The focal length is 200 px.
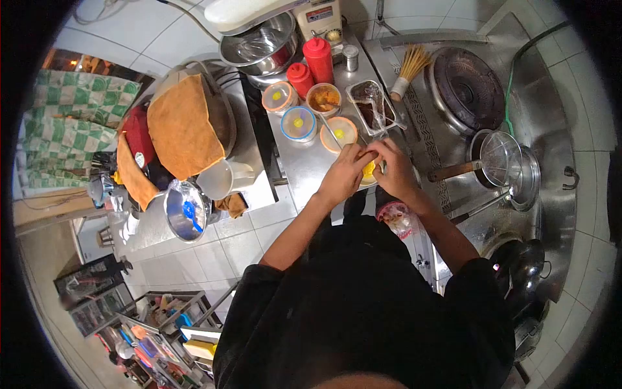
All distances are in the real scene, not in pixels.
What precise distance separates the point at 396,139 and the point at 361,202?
0.815m

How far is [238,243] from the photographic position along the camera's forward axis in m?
1.526

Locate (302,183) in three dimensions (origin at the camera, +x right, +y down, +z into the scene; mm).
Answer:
(-49, -37, 631)

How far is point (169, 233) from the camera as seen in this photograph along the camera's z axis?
717mm

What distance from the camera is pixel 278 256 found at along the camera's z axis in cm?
40.7

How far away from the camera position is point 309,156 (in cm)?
61.6

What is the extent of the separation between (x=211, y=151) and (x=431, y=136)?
2.403 ft

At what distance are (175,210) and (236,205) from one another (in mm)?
288

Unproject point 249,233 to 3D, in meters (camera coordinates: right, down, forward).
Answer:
(-0.552, 0.303, 1.513)

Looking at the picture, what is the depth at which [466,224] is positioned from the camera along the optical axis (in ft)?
2.139

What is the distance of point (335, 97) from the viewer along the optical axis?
1.830ft

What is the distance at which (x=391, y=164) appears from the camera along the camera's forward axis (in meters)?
0.406

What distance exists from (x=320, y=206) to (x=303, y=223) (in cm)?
5.3

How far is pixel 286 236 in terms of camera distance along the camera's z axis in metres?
0.423

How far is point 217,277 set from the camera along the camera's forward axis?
5.202 feet

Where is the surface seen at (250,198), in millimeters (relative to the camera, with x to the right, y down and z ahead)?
(-233, 9, 654)
